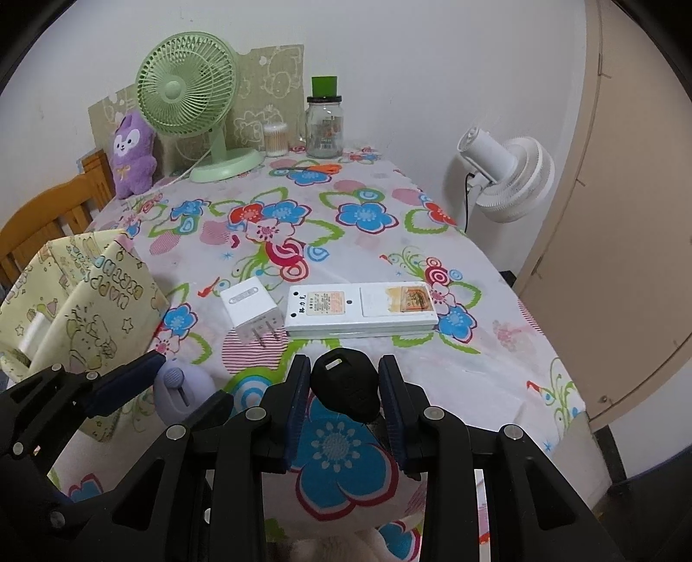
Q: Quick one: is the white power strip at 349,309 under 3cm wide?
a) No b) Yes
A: a
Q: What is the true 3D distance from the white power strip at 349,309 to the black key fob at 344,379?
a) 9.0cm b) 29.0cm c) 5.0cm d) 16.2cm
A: a
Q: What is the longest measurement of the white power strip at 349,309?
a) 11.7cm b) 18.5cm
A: a
